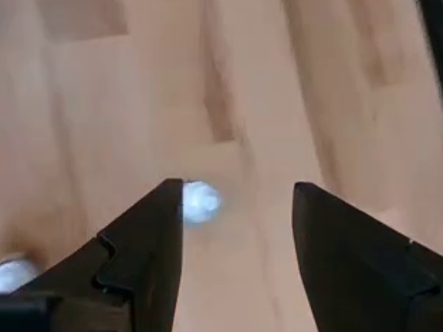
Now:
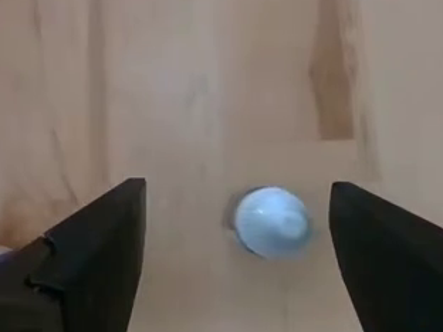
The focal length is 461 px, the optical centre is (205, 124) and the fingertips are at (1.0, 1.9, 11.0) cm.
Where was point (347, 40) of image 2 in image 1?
[223, 75]
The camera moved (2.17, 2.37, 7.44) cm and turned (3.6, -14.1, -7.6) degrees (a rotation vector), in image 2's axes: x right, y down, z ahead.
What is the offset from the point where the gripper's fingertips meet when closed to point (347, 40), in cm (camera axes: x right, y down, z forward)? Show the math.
Same point in image 1: (223, 75)
Lens distortion: small
Corrected for the turn = (223, 75) rotated by (-3.6, 14.1, 7.6) degrees = (344, 113)
Disparity in y = 113 - 40 = 73 px
Pixels from centre = 113 - 124 = -11 px
Depth = (focal length * move down - pixels from centre * move ahead) / disparity = (461 * 2.37 - (-11) * 7.44) / 73 = (1092.57 - (-81.84)) / 73 = 1174.41 / 73 = 16.1 cm
Right of the camera = (x - centre x) * depth / focal length = (347 - 205) * 16.1 / 461 = 5.0 cm
Down from the camera = (y - centre y) * depth / focal length = (40 - 124) * 16.1 / 461 = -2.9 cm
From the fingertips = (right, down, depth) - fingertips = (5.0, -2.9, 16.1) - (1.0, 1.9, 11.0) = (4.0, -4.8, 5.1) cm
Between the fingers? no
